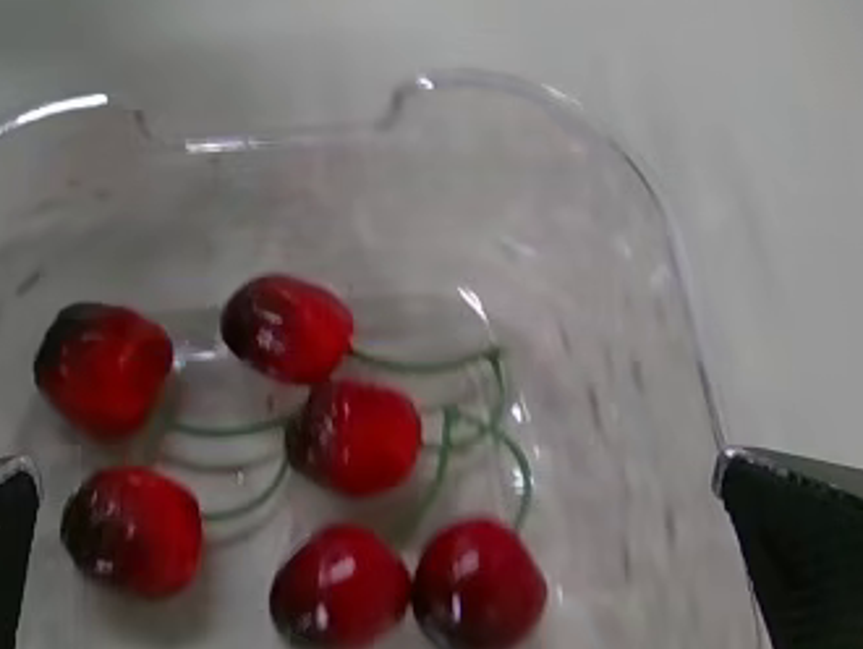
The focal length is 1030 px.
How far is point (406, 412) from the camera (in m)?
0.239
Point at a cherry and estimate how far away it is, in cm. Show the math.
Position in the image: (129, 532)
Edge pixels: (65, 506), (199, 551)
Span in pixels = √((199 − 65)² + (551 − 506)²) = 141 px
Actual span ≈ 3.2 cm
Distance from the camera = focal length × actual span / span in pixels = 1030 × 3.2 / 141 = 23.4 cm
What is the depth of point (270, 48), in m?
0.297
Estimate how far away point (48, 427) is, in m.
0.256
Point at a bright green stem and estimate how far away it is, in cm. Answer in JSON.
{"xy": [228, 514], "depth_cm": 24.9}
